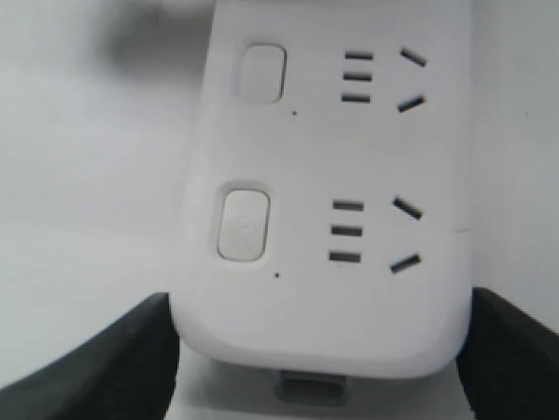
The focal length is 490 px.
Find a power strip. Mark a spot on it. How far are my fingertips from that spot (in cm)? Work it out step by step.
Where the fingertips would meet: pixel (321, 345), depth: about 12.0 cm
Power strip: pixel (324, 258), depth: about 10.4 cm
Forward = object depth - fingertip depth = 10.4 - 12.0 = -1.6 cm
Right of the fingertips: about 0.0 cm
Down from the fingertips: about -2.3 cm
Distance = sqrt(forward^2 + right^2 + down^2) = sqrt((-1.6)^2 + 0.0^2 + (-2.3)^2) = 2.8 cm
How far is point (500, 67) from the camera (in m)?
0.163
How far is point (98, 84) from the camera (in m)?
0.162
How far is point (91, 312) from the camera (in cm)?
14.0
